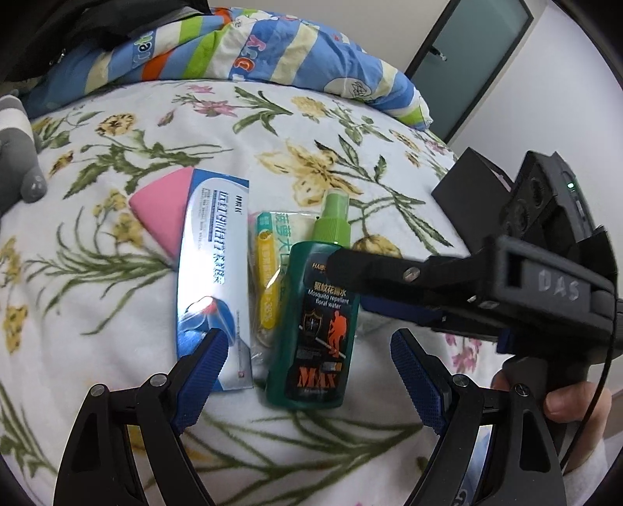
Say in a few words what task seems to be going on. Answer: picking up items from a bed
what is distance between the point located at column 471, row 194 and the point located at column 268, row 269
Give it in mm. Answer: ~330 millimetres
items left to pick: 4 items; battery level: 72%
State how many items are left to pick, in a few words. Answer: 4 items
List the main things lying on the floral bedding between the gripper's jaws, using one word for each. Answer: box, bottle, packet
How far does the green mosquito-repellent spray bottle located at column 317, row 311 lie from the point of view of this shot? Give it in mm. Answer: ~135 millimetres
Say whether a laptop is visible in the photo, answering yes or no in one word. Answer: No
